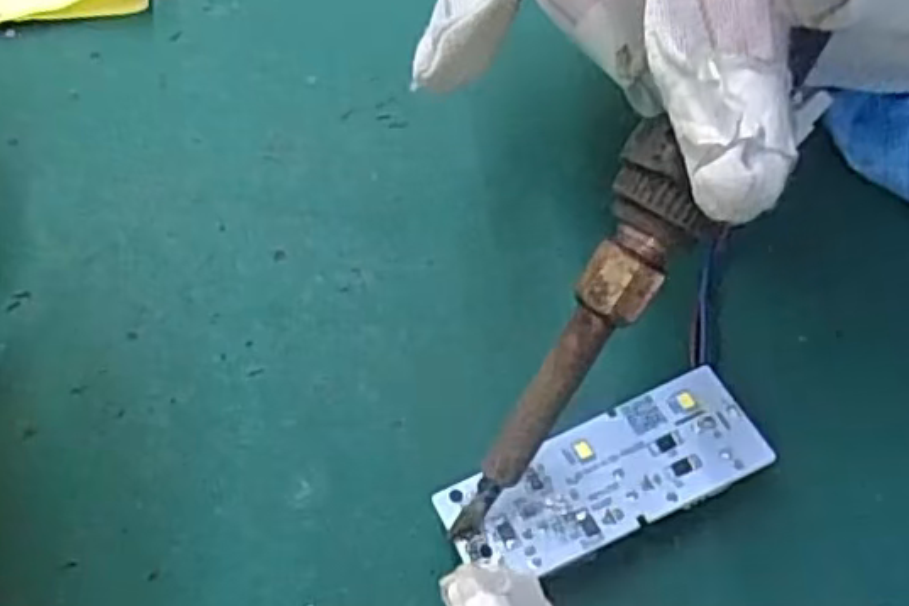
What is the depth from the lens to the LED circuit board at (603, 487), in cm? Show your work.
Edge pixels: (468, 554), (750, 418)
Actual size across the line of sight ≈ 6.2 cm
Size in pixels = √((750 − 468)² + (554 − 418)²) = 313 px
Focal length ≈ 950 px
Depth = focal length × actual size ÷ size in pixels = 950 × 6.2 ÷ 313 = 18.8 cm
